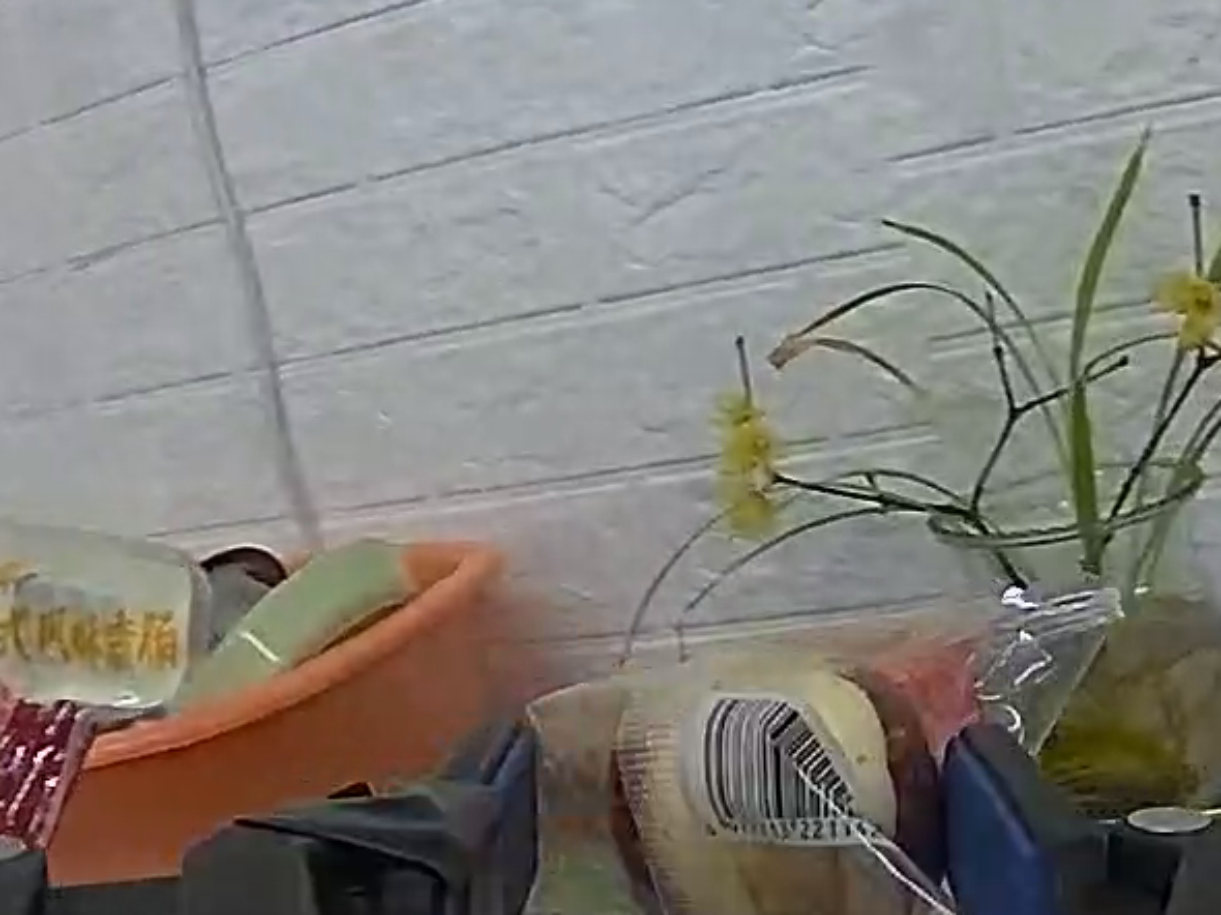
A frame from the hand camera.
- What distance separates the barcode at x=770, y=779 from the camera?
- ~0.131 meters
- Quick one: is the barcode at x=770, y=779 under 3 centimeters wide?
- Yes
